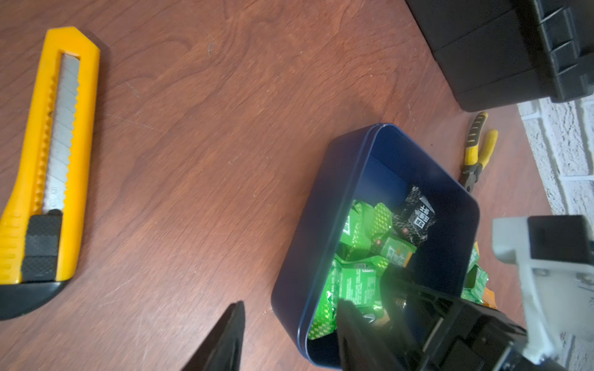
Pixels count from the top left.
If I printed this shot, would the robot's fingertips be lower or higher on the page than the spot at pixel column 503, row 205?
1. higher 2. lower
2.

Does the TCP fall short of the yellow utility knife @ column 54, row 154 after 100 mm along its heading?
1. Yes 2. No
2.

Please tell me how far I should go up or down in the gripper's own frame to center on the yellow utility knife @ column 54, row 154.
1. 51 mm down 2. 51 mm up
2.

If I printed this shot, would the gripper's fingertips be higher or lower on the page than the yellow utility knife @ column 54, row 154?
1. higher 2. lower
2.

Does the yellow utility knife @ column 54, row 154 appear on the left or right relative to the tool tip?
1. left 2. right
1.

